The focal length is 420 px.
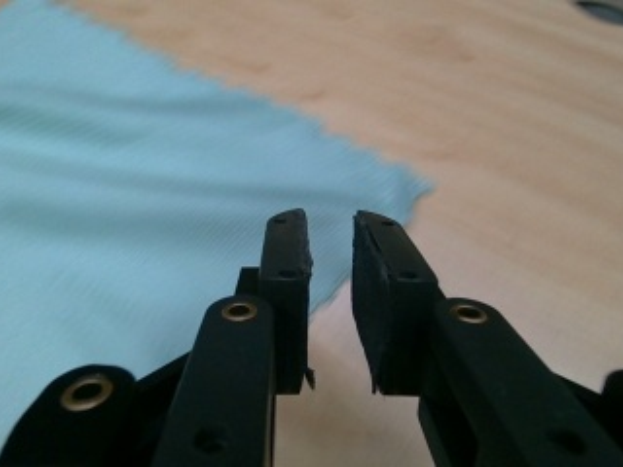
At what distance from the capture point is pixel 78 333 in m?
0.139

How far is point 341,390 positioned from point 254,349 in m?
0.080

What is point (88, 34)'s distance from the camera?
219mm

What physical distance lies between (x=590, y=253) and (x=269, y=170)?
0.408ft

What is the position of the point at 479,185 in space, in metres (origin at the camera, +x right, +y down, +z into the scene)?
(0.067, -0.019, 0.171)

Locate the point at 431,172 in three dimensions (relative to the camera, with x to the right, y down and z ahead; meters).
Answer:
(0.049, -0.025, 0.174)

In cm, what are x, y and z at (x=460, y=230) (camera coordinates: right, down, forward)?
(5.6, -0.1, 16.0)

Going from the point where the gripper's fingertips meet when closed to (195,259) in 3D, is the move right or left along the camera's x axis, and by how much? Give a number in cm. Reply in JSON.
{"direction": "left", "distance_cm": 4.7}

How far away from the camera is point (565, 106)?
7.59 inches

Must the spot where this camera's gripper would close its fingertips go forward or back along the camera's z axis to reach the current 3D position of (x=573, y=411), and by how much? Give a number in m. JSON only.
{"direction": "back", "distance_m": 0.060}

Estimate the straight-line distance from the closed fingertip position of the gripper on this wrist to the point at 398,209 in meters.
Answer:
0.062

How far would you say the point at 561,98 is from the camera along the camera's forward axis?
0.640 ft

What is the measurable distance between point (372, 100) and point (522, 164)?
0.228ft

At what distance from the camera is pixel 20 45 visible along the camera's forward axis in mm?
215

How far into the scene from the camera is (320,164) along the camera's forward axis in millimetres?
176

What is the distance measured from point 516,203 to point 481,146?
30 millimetres

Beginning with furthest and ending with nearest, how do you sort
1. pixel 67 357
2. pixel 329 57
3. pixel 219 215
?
pixel 329 57, pixel 219 215, pixel 67 357

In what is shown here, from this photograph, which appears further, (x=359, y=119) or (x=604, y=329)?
(x=359, y=119)

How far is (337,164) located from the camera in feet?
0.577

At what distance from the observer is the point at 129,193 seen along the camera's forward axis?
16.8 cm

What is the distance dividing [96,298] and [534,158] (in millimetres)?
179

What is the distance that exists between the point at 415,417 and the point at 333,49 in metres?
0.171

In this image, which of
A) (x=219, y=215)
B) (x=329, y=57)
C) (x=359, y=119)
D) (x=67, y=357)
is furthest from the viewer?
(x=329, y=57)

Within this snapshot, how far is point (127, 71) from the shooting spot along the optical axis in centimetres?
20.5

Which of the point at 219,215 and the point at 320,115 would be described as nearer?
the point at 219,215

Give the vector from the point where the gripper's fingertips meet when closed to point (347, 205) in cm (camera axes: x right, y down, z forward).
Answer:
(0.9, -1.7, 5.3)

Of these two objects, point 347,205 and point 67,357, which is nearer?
point 67,357
